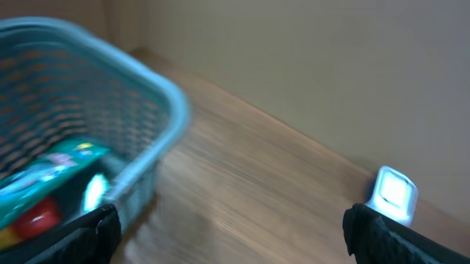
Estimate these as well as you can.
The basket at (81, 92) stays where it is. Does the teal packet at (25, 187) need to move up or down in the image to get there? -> Up.
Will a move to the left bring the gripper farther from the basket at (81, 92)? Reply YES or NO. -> NO.
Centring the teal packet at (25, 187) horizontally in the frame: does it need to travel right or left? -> Right.
